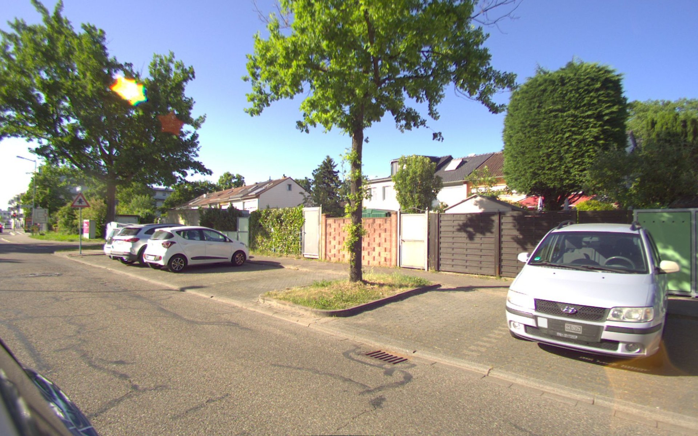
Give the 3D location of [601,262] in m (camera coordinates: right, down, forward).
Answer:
(4.63, 0.79, 6.50)

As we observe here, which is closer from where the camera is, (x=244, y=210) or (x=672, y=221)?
(x=672, y=221)

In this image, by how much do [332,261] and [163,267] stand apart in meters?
6.06

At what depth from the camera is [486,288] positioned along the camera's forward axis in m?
10.0

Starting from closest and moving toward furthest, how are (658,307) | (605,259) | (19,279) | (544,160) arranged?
(658,307)
(605,259)
(19,279)
(544,160)

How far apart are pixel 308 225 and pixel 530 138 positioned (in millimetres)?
9969

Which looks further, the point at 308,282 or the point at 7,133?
the point at 7,133

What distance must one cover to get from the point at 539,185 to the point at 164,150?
19397mm

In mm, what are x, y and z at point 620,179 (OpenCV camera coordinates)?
(7793, -1015, 10208)

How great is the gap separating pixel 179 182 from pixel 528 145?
62.8ft

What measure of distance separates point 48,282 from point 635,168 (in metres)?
17.2

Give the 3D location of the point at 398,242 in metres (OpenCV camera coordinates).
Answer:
(1.89, 0.87, 12.46)

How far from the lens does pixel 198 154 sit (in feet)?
80.6

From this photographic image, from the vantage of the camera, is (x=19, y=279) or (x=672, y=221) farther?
(x=19, y=279)

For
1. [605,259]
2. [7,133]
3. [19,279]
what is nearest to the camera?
[605,259]

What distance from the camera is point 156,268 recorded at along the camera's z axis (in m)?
11.7

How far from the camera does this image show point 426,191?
16193mm

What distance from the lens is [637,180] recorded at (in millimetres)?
9880

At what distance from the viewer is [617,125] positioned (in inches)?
562

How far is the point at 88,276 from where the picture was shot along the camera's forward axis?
12951mm

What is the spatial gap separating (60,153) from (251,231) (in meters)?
10.2

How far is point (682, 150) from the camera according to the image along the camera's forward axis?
9.83 meters

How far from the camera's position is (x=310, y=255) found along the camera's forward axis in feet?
50.7
